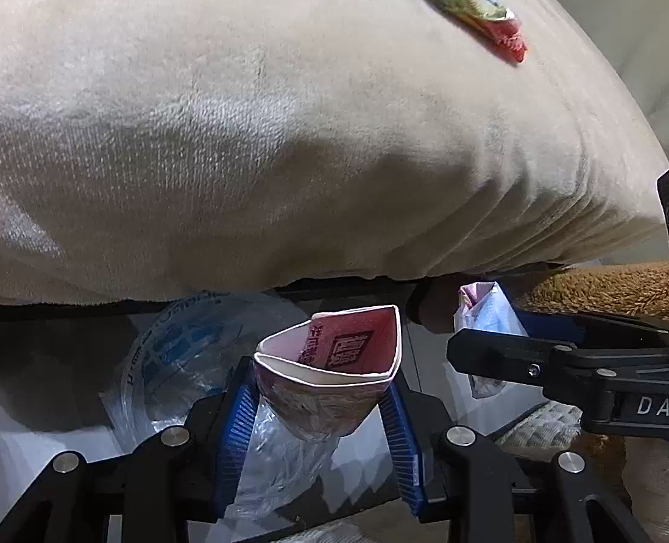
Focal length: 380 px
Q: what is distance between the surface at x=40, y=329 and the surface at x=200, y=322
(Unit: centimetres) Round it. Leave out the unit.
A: 23
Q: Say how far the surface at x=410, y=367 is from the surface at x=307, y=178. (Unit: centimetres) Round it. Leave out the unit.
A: 58
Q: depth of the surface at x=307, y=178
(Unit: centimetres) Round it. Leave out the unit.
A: 13
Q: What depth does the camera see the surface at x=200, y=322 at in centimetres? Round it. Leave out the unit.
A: 48
